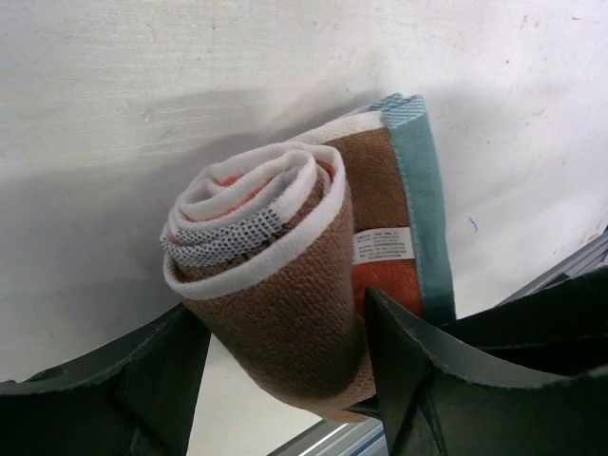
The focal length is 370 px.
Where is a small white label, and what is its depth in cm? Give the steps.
Location: (383, 244)
Edges: (381, 229), (384, 260)
Span in pixels = sqrt((384 - 381)**2 + (260 - 229)**2) = 31 px
Actual span ~ 1.4 cm
Distance from the camera = focal length * actual span / span in pixels = 370 * 1.4 / 31 = 16.7 cm
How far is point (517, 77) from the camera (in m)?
0.22
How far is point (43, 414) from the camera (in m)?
0.05
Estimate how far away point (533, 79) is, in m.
0.23
